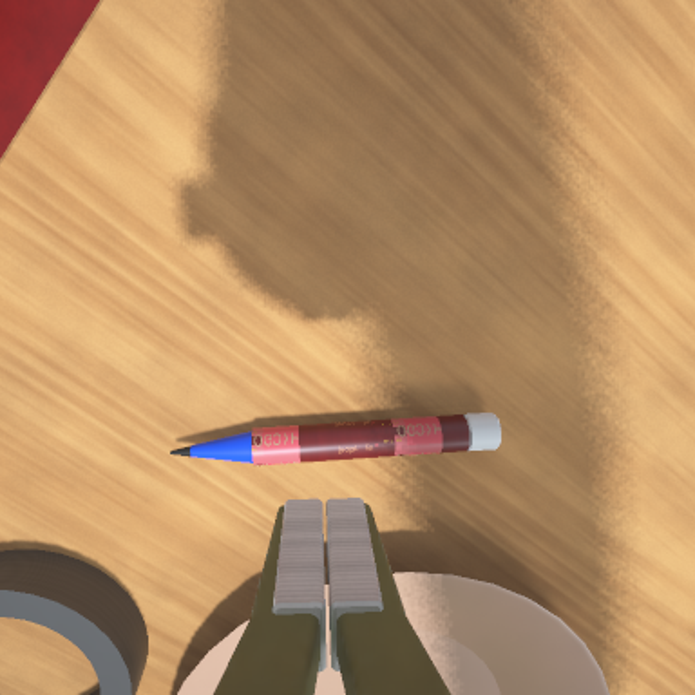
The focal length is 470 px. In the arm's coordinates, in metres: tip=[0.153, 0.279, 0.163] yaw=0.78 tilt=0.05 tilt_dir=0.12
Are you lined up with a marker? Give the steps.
Marker: pixel (353, 440)
Where the gripper would land: (309, 374)
Gap right in the picture ~ 0.016 m
Gap up in the picture ~ -0.024 m
Picture right, in the arm's axes = (cos(yaw), sin(yaw)) = (cos(0.78), sin(0.78)) = (0.711, 0.703)
Picture up, in the arm's axes = (-sin(yaw), cos(yaw)) = (-0.703, 0.711)
Move = gap right * picture right + gap up * picture up = 0.016 * (0.711, 0.703) + (-0.024) * (-0.703, 0.711) = (0.028, -0.006) m
New position = tip + move = (0.153, 0.279) + (0.028, -0.006) = (0.181, 0.273) m
Length of the move = sqrt(0.028**2 + (-0.006)**2) = 0.029 m
Lined up (within 0.02 m)? 0.029 >= 0.02, so no
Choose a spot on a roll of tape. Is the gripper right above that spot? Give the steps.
Roll of tape: pixel (24, 594)
Where the gripper would land: (309, 374)
Gap right in the picture ~ -0.116 m
Gap up in the picture ~ -0.081 m
Picture right, in the arm's axes = (cos(yaw), sin(yaw)) = (cos(0.78), sin(0.78)) = (0.711, 0.703)
Picture up, in the arm's axes = (-sin(yaw), cos(yaw)) = (-0.703, 0.711)
Move = gap right * picture right + gap up * picture up = -0.116 * (0.711, 0.703) + (-0.081) * (-0.703, 0.711) = (-0.026, -0.139) m
New position = tip + move = (0.153, 0.279) + (-0.026, -0.139) = (0.127, 0.140) m
Length of the move = sqrt((-0.026)**2 + (-0.139)**2) = 0.141 m
Lined up (within 0.02 m)? 0.141 >= 0.02, so no
